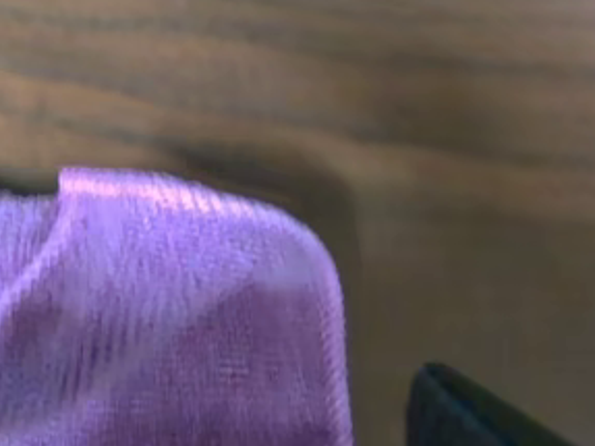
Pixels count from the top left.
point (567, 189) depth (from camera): 211 mm.
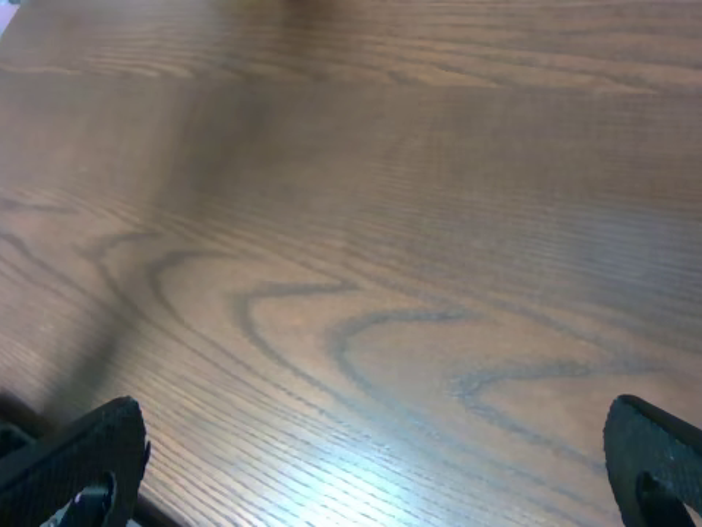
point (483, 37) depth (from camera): 382 mm.
